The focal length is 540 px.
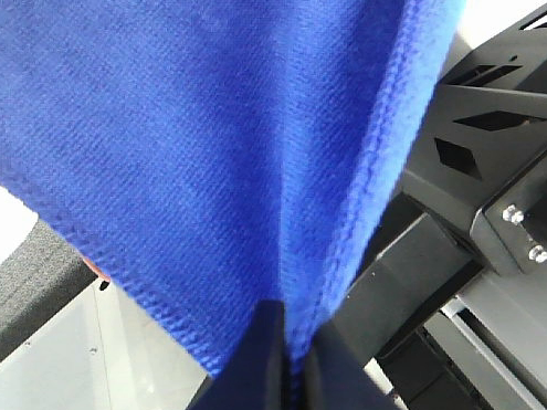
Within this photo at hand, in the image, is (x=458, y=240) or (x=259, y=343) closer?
(x=259, y=343)

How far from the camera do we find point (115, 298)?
3.415ft

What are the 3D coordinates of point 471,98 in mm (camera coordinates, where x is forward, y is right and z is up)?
(380, 139, 74)

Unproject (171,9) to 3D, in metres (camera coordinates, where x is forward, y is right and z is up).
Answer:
(0.169, -0.031, 0.060)

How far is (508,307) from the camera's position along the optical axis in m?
0.384

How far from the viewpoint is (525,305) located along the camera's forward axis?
37.7 cm

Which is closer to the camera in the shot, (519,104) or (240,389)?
(240,389)

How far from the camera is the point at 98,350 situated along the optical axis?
0.961 metres

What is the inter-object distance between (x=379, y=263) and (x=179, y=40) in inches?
9.63

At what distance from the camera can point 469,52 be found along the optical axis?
1.519 feet

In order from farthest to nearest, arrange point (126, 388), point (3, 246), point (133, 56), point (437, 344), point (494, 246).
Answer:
point (126, 388) → point (437, 344) → point (494, 246) → point (3, 246) → point (133, 56)

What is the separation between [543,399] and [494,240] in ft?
0.455

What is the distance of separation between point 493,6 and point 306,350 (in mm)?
437

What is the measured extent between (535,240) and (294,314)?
243mm

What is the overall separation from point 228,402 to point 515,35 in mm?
443

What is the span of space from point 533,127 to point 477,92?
8.4 cm

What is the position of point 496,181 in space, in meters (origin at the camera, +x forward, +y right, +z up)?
(0.294, 0.121, 0.013)

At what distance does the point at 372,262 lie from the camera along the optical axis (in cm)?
36.9

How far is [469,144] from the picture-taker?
34.0 cm

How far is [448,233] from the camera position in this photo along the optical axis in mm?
365

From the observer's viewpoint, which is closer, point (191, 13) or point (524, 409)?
point (191, 13)

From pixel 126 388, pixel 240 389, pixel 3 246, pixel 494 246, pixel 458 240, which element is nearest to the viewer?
pixel 240 389

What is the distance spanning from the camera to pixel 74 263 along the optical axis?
3.791ft
